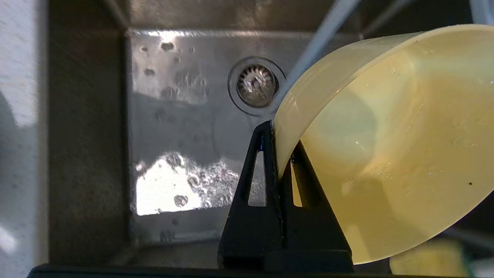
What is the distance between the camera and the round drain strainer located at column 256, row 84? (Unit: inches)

Approximately 17.8 inches.

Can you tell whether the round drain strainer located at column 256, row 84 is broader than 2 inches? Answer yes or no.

yes

